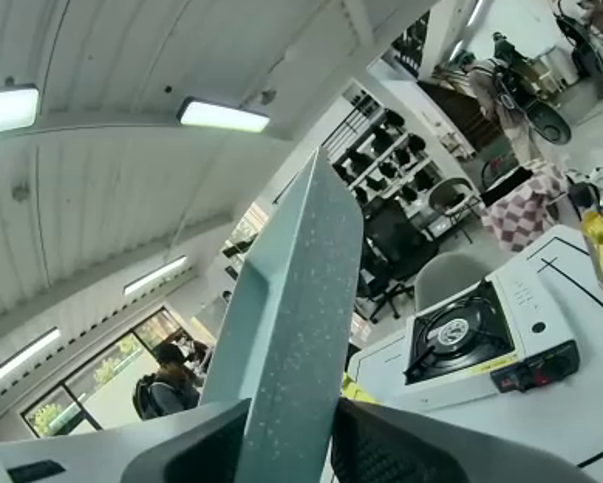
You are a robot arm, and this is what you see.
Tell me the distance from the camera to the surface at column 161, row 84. About 154 cm
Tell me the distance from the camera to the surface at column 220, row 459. About 5 cm
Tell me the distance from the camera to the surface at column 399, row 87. About 442 cm
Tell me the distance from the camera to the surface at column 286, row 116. About 342 cm
